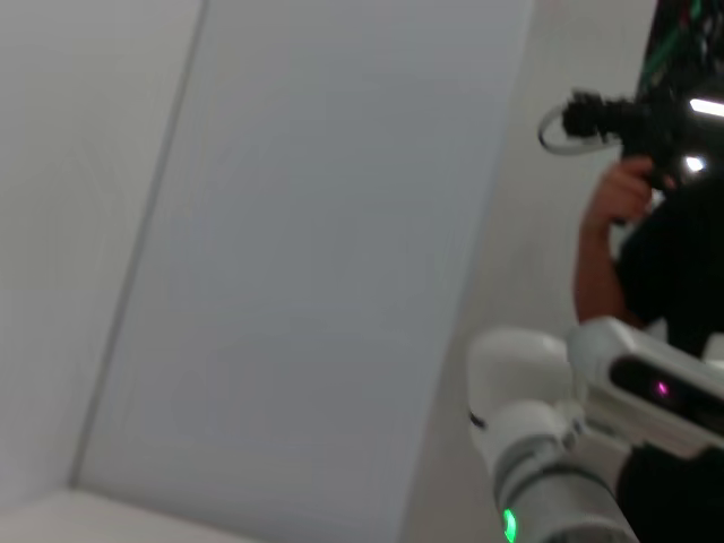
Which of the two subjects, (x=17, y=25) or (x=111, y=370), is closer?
(x=17, y=25)

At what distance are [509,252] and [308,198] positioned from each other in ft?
1.767

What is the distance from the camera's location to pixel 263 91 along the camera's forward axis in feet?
2.523

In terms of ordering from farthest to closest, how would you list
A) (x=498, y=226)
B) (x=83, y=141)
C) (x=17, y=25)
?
(x=498, y=226), (x=83, y=141), (x=17, y=25)

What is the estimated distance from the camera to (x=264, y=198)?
0.765 metres

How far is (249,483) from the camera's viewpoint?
0.757m

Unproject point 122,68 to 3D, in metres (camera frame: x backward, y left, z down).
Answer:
(-0.673, 0.224, -0.200)

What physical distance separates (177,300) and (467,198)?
1.119 feet

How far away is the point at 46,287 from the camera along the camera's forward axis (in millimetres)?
643

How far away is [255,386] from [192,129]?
29.3 cm

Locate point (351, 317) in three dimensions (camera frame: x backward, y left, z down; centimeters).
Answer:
(-76.1, 0.4, 4.7)

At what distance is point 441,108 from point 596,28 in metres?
0.623

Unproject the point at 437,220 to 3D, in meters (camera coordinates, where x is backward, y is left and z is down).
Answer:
(-0.765, -0.092, -0.061)

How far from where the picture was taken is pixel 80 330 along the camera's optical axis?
731 mm

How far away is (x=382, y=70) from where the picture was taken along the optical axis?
76.9 cm

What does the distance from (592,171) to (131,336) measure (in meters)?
0.826

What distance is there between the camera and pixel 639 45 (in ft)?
4.046

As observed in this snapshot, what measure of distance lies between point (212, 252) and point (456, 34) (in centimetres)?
36.4

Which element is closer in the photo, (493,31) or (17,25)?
(17,25)

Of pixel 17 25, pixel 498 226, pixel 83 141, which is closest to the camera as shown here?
pixel 17 25

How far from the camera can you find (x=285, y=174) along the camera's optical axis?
76.6cm

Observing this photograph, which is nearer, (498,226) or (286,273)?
(286,273)

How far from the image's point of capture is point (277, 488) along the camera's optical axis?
2.483 ft
